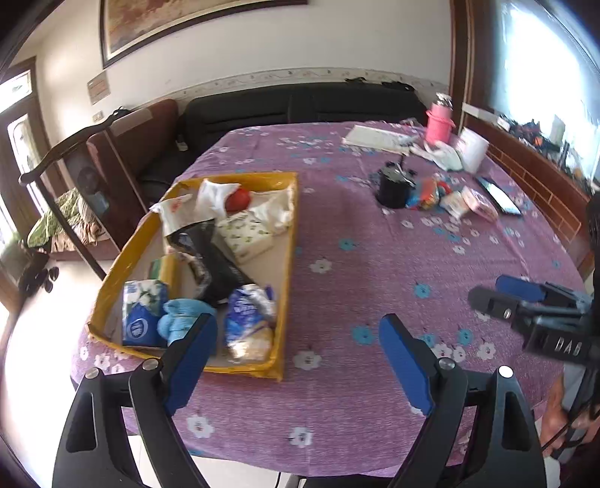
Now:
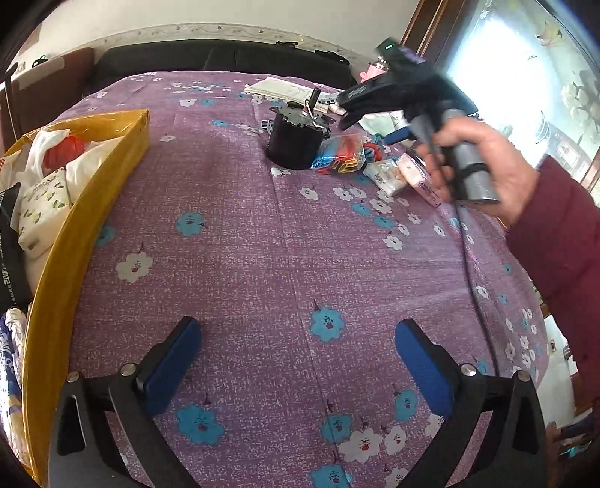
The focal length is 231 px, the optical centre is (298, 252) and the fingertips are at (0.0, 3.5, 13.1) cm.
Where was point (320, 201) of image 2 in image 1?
[414, 228]
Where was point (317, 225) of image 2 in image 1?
[414, 242]
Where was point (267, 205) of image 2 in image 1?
[385, 232]
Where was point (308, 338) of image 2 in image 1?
[413, 296]
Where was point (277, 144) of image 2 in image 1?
[384, 193]
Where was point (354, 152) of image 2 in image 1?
[431, 193]
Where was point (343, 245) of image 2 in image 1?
[429, 252]
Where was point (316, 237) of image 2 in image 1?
[414, 249]
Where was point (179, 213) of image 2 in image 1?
[338, 239]
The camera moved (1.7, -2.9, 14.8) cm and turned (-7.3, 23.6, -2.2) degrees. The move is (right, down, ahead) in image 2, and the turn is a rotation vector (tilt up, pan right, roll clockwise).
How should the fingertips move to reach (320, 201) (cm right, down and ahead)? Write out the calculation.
In image 1: (414, 228)
Lens distortion: small
With the camera's turn undone = (414, 228) rotated by (7.3, -23.6, 2.2) degrees = (313, 204)
Parallax in x = 313 − 320 = -7 px, too small to triangulate
Depth by eye ≈ 21.2 cm
Right of the camera = (x − centre x) × depth / focal length = (320 − 298) × 21.2 / 231 = 2.0 cm
Down from the camera = (y − centre y) × depth / focal length = (201 − 252) × 21.2 / 231 = -4.7 cm
Offset = (right, down, depth) − fingertips = (2.0, -4.7, 21.2) − (0.0, 3.5, 13.1) = (2.0, -8.2, 8.1) cm
Between the fingers? no
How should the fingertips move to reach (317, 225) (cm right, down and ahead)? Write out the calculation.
In image 1: (414, 242)
Lens distortion: small
With the camera's turn undone = (414, 242) rotated by (7.3, -23.6, 2.2) degrees = (312, 217)
Parallax in y = 217 − 225 = -8 px, too small to triangulate
Depth by eye ≈ 18.9 cm
Right of the camera = (x − centre x) × depth / focal length = (317 − 298) × 18.9 / 231 = 1.6 cm
Down from the camera = (y − centre y) × depth / focal length = (225 − 252) × 18.9 / 231 = -2.2 cm
Offset = (right, down, depth) − fingertips = (1.6, -2.2, 18.9) − (0.0, 3.5, 13.1) = (1.6, -5.7, 5.8) cm
Between the fingers? no
